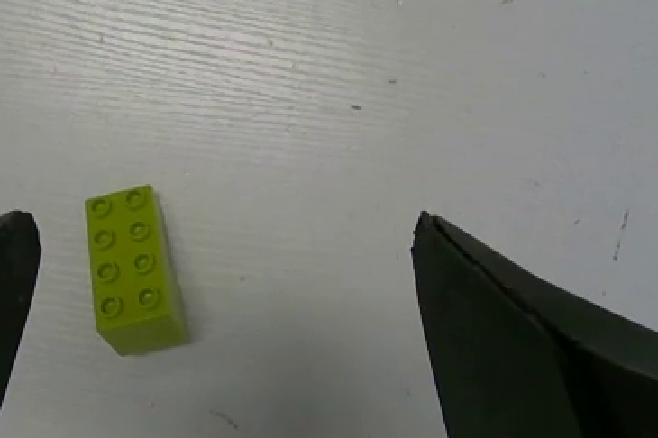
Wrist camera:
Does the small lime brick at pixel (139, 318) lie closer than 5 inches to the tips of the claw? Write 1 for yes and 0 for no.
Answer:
0
